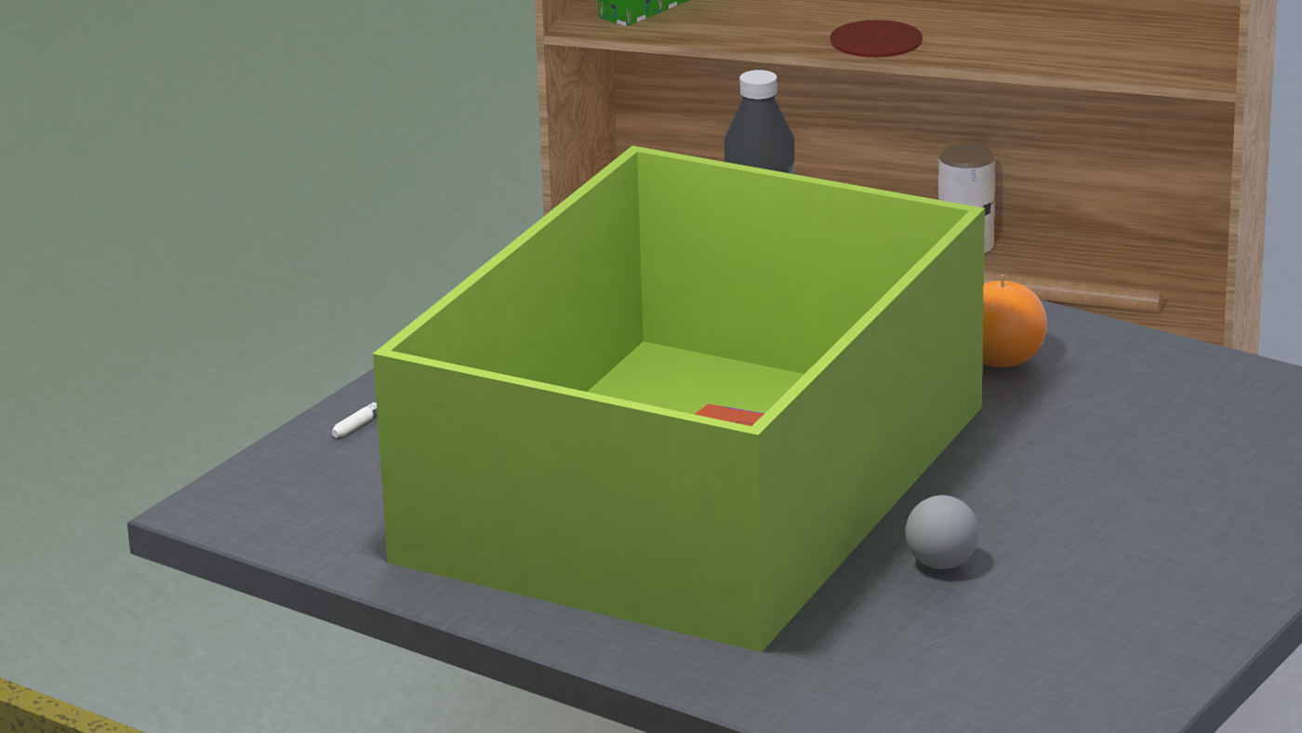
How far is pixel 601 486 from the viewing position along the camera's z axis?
8.250 ft

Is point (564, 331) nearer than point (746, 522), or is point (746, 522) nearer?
point (746, 522)

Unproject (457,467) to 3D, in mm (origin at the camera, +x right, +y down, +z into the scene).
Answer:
(-137, 71, 2567)

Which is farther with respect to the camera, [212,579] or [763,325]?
[763,325]

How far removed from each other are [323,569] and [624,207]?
41.8 cm

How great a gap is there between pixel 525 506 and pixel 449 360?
150 mm

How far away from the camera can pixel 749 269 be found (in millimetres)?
2862

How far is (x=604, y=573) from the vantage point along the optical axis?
2546 mm

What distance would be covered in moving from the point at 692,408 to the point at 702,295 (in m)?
0.109

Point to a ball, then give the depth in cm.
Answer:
(942, 532), 257.4 cm

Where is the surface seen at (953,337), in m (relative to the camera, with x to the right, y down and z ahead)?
(0.228, -0.022, 2.741)

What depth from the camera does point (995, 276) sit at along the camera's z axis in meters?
4.180

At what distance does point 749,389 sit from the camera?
112.57 inches

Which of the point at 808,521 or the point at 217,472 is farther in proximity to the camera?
the point at 217,472

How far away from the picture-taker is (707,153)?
4412mm

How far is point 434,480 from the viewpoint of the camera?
2.582m

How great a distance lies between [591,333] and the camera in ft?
9.354

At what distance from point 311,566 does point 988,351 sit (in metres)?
0.579
